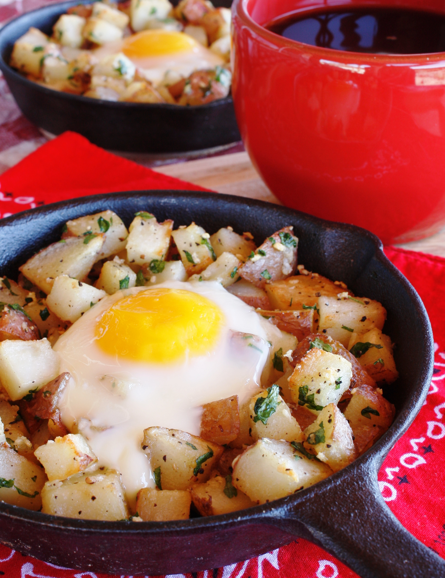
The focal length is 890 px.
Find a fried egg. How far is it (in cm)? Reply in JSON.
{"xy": [157, 366], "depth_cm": 27.4}
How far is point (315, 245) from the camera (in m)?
0.31
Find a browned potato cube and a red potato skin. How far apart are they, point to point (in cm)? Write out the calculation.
Browned potato cube: pixel (301, 291), depth ~ 30.7 cm
Red potato skin: pixel (269, 262), depth ~ 30.8 cm
Offset in the image plane ~ 1.5 cm
Depth offset = 30.8 - 30.7 = 0.1 cm
Distance = sqrt(offset in the image plane**2 + depth offset**2) = sqrt(1.5**2 + 0.1**2) = 1.5 cm
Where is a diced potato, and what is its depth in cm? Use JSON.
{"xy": [275, 471], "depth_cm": 23.8}
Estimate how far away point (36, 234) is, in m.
0.32
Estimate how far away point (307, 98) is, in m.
0.31
